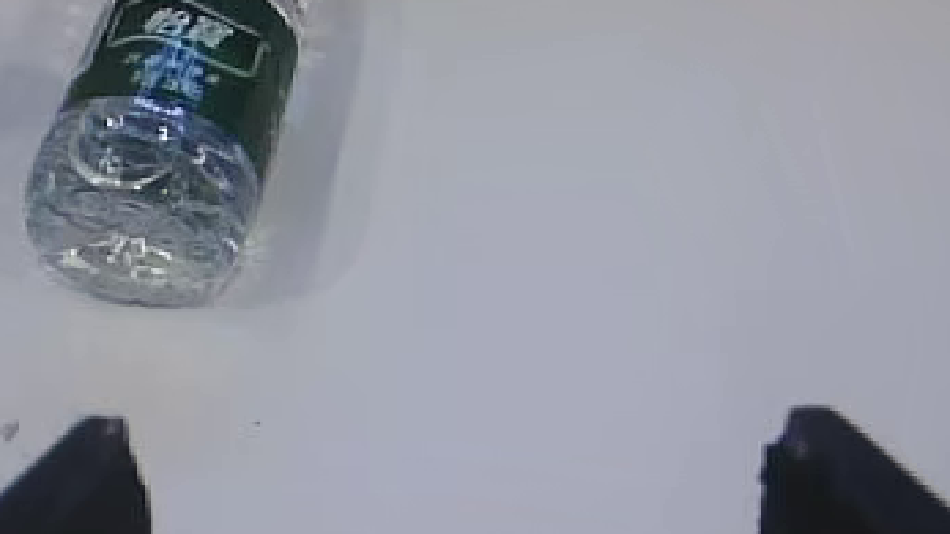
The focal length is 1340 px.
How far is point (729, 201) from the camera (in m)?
0.420
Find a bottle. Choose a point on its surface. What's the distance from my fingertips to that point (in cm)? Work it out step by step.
Where the fingertips would meet: at (450, 453), depth ≈ 12.1 cm
Bottle: at (149, 168), depth ≈ 35.2 cm
Ahead = object depth − fingertip depth = 35.2 − 12.1 = 23.1 cm
Right of the fingertips ≈ -8.1 cm
Down from the fingertips ≈ -2.6 cm
Straight-line distance = √(ahead² + right² + down²) = √(23.1² + (-8.1)² + (-2.6)²) = 24.6 cm
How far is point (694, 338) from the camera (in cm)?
38.8
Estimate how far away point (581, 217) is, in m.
0.414
